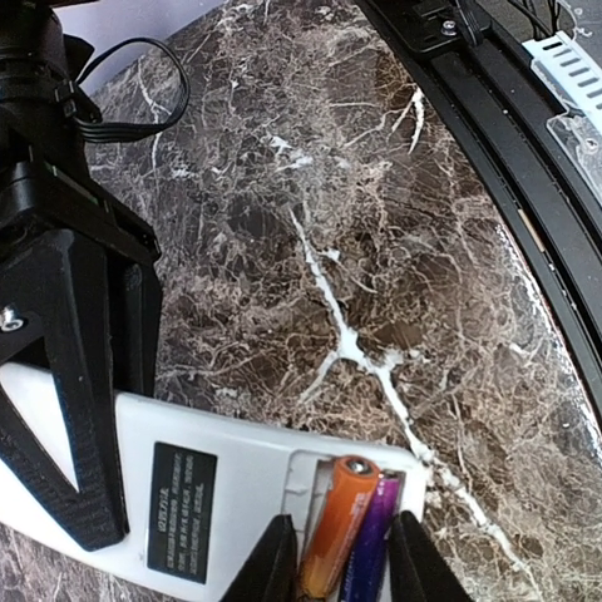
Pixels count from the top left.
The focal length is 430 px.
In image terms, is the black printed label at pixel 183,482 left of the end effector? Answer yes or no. yes
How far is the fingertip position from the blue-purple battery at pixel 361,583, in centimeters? 1.5 cm
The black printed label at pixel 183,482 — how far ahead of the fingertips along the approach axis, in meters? 0.006 m
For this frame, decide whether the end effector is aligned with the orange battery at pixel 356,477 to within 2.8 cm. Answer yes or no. yes
